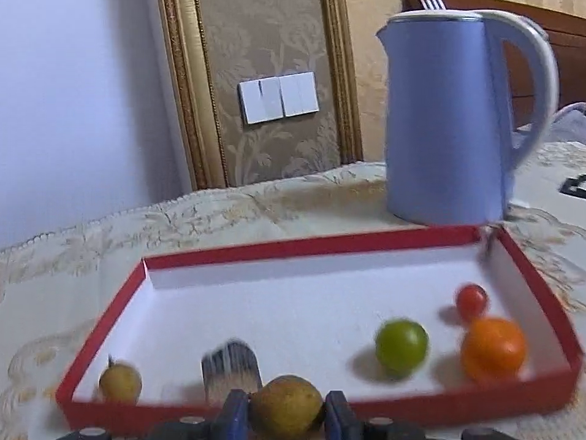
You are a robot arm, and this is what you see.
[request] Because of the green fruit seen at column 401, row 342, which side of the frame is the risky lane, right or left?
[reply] right
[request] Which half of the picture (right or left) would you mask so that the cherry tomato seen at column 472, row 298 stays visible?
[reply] left
